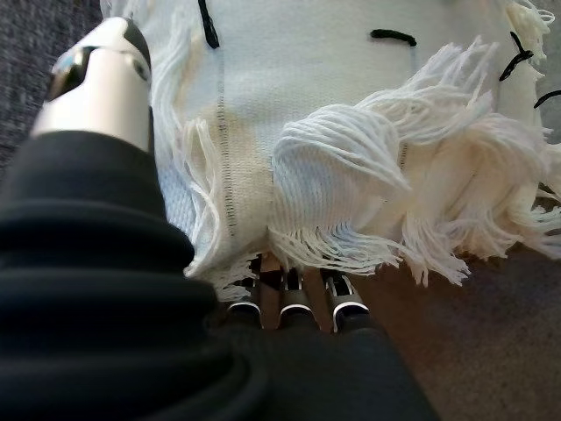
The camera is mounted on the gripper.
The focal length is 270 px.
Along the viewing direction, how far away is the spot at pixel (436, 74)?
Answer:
14.0 centimeters.
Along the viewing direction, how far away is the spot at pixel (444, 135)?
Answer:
13.1 centimeters.
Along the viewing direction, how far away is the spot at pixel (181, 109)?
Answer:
12.4 centimeters.
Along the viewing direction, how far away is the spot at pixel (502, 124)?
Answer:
13.6 centimeters.
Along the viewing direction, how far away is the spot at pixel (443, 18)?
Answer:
16.4 centimeters.
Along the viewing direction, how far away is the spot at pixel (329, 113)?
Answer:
11.5 centimeters.
